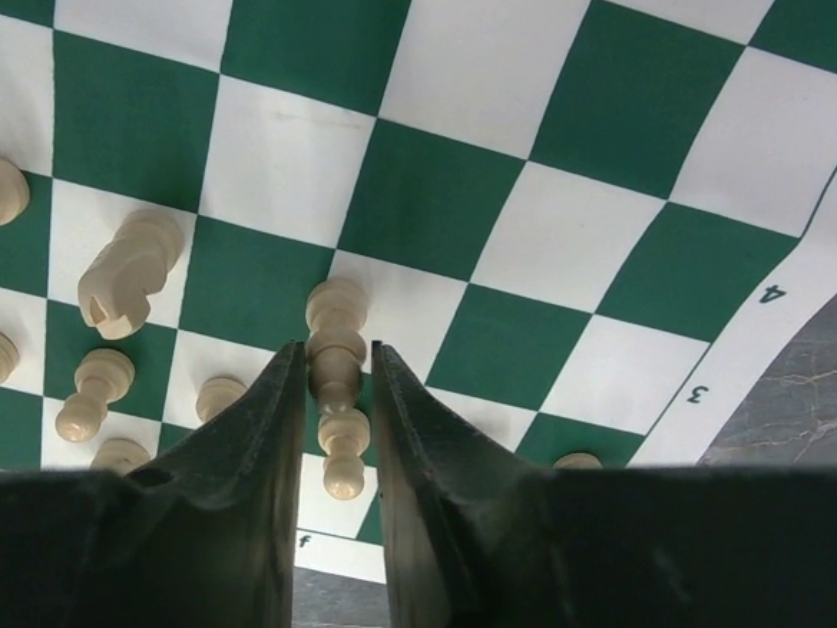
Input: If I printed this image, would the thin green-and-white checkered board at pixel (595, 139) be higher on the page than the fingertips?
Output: Yes.
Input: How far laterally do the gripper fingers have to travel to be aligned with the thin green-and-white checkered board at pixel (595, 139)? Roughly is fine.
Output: 6 centimeters to the right to line up with the thin green-and-white checkered board at pixel (595, 139).
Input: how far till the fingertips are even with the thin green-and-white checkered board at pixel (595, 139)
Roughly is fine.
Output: Approx. 4 centimeters.
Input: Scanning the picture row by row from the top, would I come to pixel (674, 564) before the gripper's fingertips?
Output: No.
